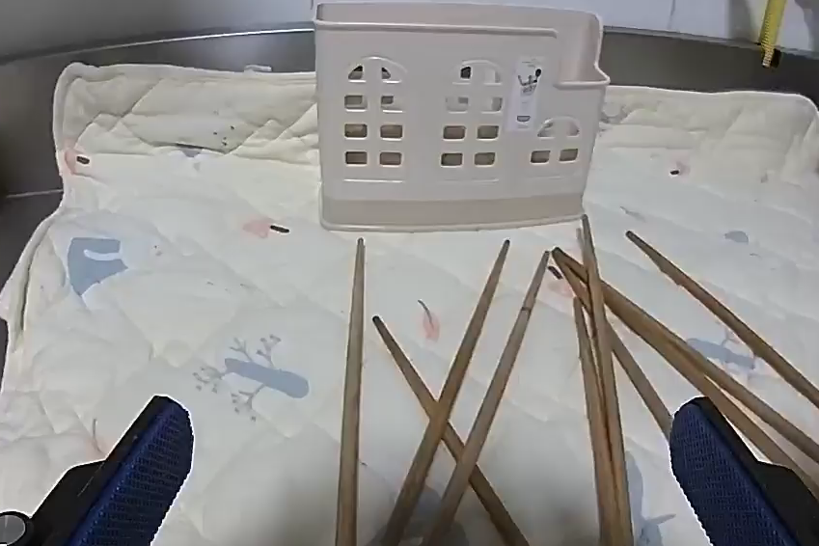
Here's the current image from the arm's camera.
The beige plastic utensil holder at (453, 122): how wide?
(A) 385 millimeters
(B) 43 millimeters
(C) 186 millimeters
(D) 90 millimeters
C
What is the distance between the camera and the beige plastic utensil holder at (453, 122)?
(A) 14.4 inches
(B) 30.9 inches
A
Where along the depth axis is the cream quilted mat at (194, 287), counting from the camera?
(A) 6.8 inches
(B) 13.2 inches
B
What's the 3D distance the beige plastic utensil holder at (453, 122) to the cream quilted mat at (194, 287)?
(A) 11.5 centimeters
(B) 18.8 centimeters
B
